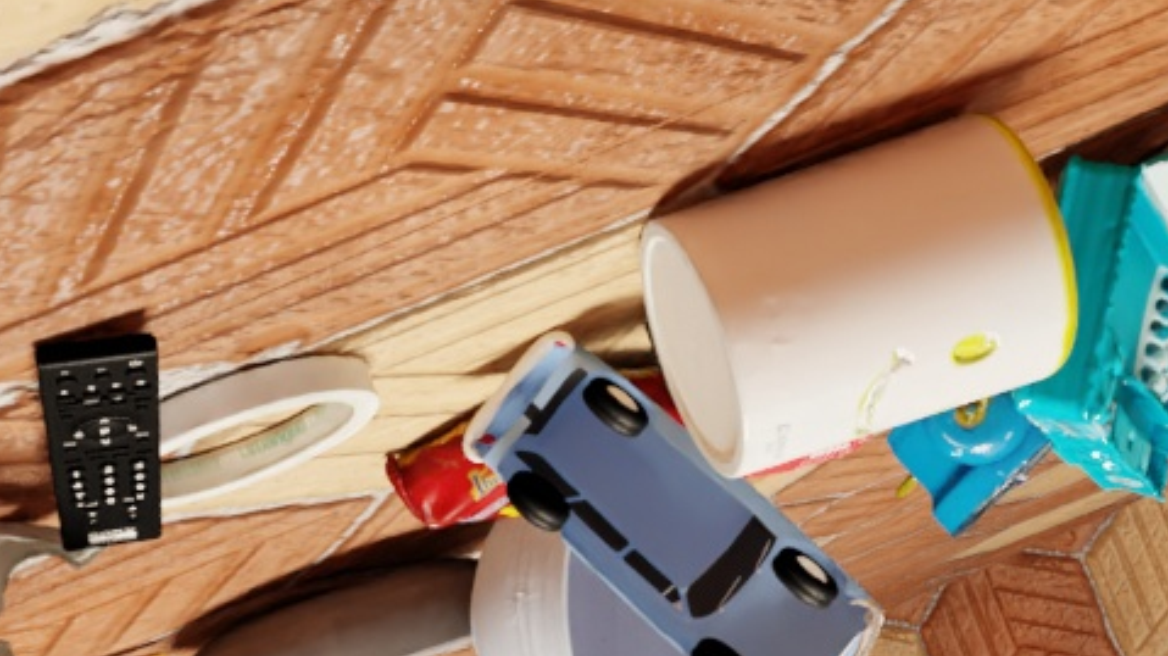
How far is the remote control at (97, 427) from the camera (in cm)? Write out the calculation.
Opposite edges: (92, 336), (118, 545)
Actual size across the view ≈ 5.8 cm
Size in the image = √((118 - 92)² + (545 - 336)²) = 211 px
Focal length ≈ 2240 px
Distance = focal length · actual size / size in the image = 2240 · 5.8 / 211 = 61.6 cm
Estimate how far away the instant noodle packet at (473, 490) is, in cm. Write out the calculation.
Opposite edges: (399, 500), (673, 402)
Actual size across the view ≈ 11.2 cm
Size in the image = √((673 - 399)² + (500 - 402)²) = 291 px
Distance = focal length · actual size / size in the image = 2240 · 11.2 / 291 = 86.2 cm
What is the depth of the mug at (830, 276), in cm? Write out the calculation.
Opposite edges: (660, 364), (1063, 229)
Actual size across the view ≈ 12.6 cm
Size in the image = √((1063 - 660)² + (364 - 229)²) = 425 px
Distance = focal length · actual size / size in the image = 2240 · 12.6 / 425 = 66.4 cm
